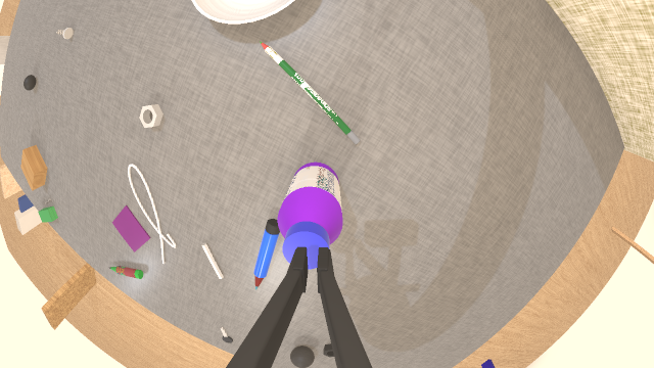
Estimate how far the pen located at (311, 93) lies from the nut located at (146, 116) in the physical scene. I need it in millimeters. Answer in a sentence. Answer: From the nut located at (146, 116) to the pen located at (311, 93) it is 201 mm.
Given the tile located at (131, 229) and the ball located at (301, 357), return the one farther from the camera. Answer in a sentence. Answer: In this photo, of the tile located at (131, 229) and the ball located at (301, 357), the more distant one is the ball.
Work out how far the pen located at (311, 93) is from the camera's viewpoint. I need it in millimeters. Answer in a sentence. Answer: The distance between the camera and the pen located at (311, 93) comes out to 227 mm.
